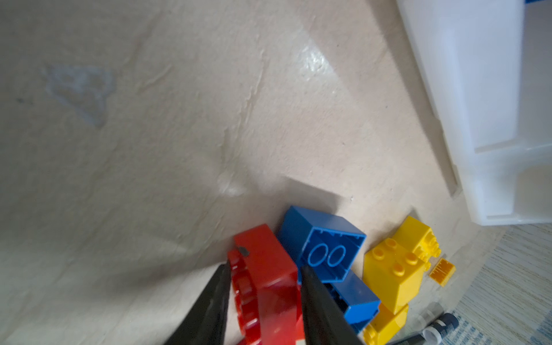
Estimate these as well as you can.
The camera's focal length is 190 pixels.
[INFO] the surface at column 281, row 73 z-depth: 84 millimetres
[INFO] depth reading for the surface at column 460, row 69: 81 millimetres
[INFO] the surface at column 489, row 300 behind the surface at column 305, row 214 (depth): 362 millimetres
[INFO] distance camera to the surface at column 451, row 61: 78 millimetres
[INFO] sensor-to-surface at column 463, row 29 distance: 70 millimetres
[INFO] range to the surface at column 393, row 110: 124 millimetres
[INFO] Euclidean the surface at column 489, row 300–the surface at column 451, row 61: 694 millimetres
